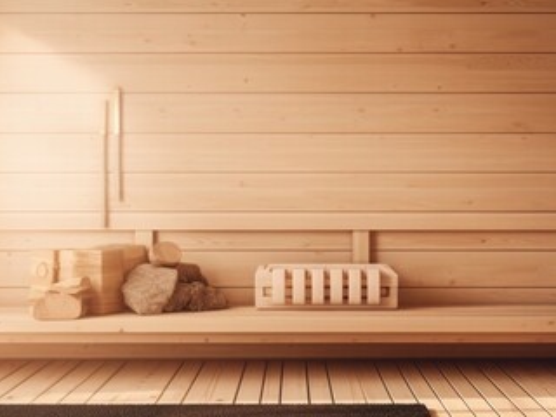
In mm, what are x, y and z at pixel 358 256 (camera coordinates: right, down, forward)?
(422, 249, 4527)

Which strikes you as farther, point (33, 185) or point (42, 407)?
point (33, 185)

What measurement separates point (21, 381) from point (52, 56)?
1.67 meters

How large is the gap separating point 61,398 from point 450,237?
2117mm

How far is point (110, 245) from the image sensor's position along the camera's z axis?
4.35m

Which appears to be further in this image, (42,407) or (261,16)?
(261,16)

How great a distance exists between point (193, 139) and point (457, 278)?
157 cm

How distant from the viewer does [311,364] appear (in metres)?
4.53

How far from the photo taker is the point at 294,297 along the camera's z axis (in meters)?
4.18

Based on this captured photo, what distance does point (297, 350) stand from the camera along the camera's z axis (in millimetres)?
4621

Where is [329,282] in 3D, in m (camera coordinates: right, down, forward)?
(0.25, 0.36, 4.19)

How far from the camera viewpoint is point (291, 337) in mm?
4090

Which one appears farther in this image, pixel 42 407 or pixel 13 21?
pixel 13 21

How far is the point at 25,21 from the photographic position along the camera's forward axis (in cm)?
456

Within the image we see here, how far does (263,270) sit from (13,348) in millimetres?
1453

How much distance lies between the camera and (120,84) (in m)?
4.54

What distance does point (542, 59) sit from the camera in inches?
178

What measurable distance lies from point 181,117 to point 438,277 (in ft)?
5.22

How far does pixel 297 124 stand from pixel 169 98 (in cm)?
69

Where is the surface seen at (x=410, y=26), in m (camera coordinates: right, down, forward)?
(0.70, -0.95, 4.54)

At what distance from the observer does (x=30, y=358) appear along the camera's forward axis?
4643mm
